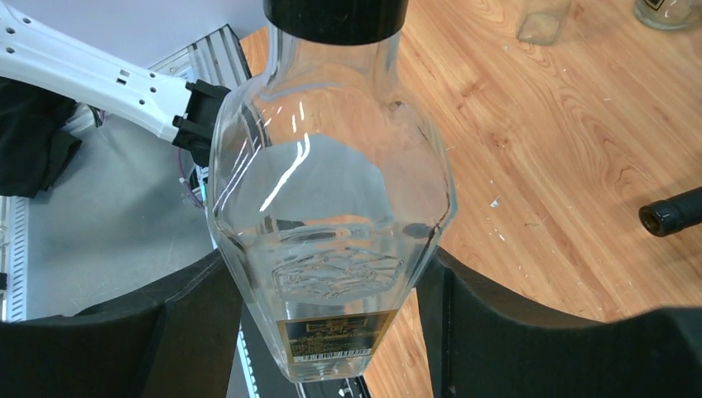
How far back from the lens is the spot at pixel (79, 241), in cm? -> approximately 58.2 centimetres
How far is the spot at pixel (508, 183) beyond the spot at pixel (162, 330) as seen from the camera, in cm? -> approximately 35.8 centimetres
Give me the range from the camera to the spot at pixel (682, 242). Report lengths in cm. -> approximately 36.2 centimetres
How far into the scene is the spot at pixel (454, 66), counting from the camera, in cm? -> approximately 50.9 centimetres
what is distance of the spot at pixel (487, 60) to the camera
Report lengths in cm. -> approximately 49.8 centimetres
